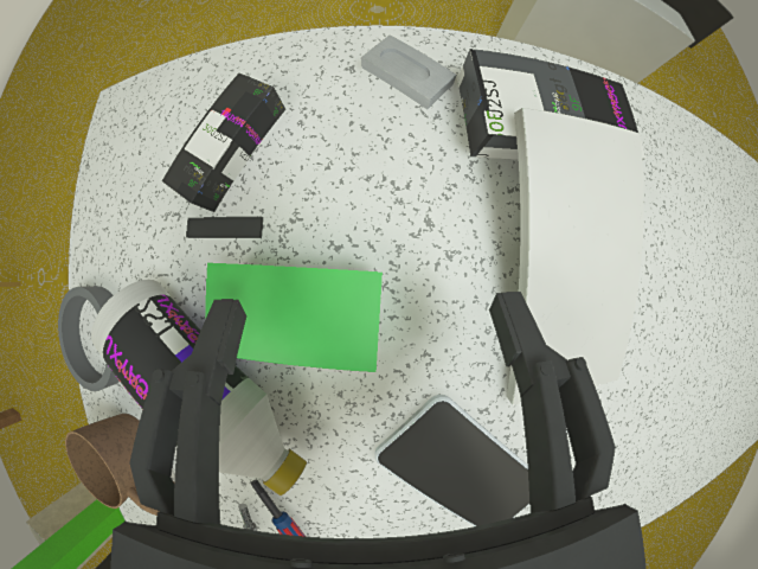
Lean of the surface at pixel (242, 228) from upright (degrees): 90
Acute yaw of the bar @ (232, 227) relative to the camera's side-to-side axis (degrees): 3
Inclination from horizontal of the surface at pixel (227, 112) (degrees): 0
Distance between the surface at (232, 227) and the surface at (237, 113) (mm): 76
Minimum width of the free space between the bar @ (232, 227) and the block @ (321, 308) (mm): 19
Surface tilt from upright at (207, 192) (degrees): 0
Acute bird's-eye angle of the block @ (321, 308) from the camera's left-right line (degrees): 4
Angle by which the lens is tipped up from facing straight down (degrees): 1
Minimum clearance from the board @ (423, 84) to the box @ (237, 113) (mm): 65
